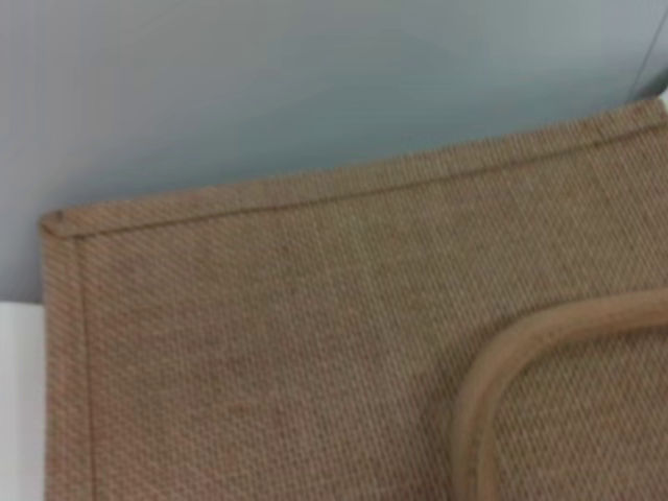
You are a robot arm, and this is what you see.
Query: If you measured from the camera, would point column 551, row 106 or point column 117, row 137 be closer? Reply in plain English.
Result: Point column 117, row 137 is closest.
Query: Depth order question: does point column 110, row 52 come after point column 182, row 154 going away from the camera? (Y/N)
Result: N
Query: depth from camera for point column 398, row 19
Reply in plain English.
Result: Roughly 0.263 metres from the viewpoint.
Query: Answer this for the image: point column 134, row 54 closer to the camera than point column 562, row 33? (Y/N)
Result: Y
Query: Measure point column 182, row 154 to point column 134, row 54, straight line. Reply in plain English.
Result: I'd say 0.053 metres.
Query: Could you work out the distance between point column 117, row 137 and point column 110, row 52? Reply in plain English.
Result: About 0.038 metres, straight-line.
